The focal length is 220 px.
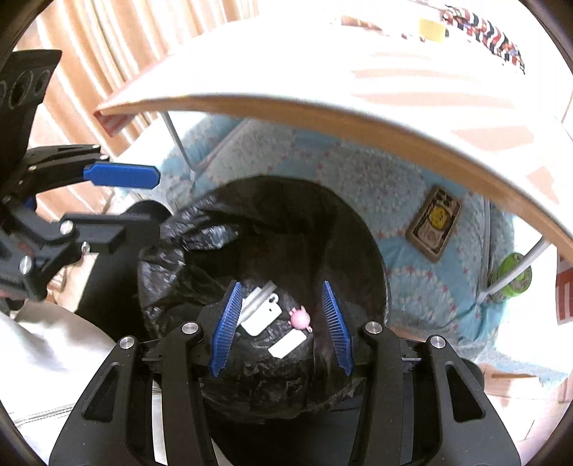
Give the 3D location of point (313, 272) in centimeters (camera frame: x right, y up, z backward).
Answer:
(3.6, -5.0, -28.4)

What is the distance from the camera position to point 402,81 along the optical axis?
10.9cm

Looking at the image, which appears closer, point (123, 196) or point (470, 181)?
point (470, 181)

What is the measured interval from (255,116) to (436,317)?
36.8 centimetres

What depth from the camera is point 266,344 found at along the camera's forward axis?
0.301m

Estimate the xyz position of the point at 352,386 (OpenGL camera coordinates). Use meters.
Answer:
(0.052, -0.120, -0.138)

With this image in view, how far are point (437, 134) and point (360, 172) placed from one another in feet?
1.062

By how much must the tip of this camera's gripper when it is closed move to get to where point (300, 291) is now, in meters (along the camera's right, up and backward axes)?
(0.020, -0.047, -0.186)

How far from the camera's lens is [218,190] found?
0.222 meters

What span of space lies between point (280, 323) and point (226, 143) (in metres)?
0.451

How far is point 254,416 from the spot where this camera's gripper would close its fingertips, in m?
0.121

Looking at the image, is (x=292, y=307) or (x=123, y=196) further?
(x=123, y=196)

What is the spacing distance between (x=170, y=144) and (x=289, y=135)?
1.213 ft

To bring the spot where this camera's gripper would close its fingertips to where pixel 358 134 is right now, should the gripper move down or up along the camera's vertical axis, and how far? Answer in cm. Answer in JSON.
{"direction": "up", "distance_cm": 8.7}

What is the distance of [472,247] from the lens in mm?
307

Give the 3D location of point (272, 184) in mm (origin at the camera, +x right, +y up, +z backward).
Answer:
(-13, 49, -216)

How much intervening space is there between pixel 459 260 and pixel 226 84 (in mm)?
422

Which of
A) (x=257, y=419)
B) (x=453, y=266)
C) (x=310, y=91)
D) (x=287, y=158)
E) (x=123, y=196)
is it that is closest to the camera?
(x=310, y=91)

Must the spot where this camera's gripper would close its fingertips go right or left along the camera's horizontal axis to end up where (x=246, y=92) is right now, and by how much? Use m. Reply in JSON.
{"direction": "left", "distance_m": 0.025}

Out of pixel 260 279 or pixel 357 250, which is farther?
pixel 260 279

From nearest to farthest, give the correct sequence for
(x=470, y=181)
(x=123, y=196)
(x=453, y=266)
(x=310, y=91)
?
(x=470, y=181)
(x=310, y=91)
(x=453, y=266)
(x=123, y=196)

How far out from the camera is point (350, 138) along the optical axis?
0.103 metres

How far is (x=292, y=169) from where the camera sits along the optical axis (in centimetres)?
42.1

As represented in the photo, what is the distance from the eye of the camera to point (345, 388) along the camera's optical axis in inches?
5.34

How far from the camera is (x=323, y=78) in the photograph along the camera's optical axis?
0.377 ft

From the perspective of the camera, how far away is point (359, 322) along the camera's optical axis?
0.272 ft
